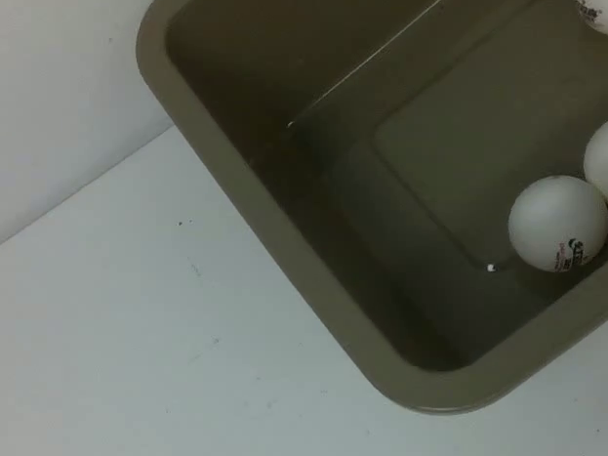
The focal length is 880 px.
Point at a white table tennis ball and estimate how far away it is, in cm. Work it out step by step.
Pixel: (557, 220)
Opposite edges: (558, 176), (558, 270)
Size in the image = 270 − 176 = 94 px
Physical size ≈ 3.9 cm
Depth = focal length × physical size ÷ size in the image = 880 × 3.9 ÷ 94 = 36.5 cm
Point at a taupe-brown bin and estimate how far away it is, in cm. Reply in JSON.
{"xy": [379, 88], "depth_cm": 42.9}
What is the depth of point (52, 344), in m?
0.442
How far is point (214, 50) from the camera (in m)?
0.374
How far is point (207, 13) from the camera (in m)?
0.359
